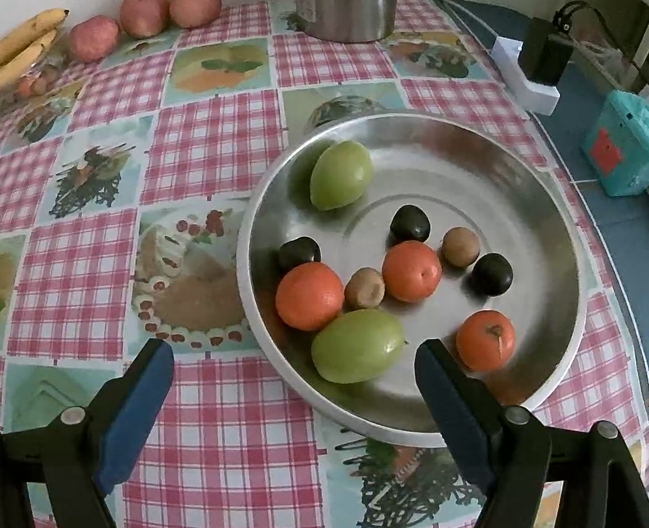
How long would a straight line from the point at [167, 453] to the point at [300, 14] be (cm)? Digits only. 46.3
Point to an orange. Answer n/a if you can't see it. [309, 295]
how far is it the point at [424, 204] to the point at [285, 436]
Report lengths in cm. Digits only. 18.8
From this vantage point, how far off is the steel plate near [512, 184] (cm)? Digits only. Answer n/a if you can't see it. 24.6
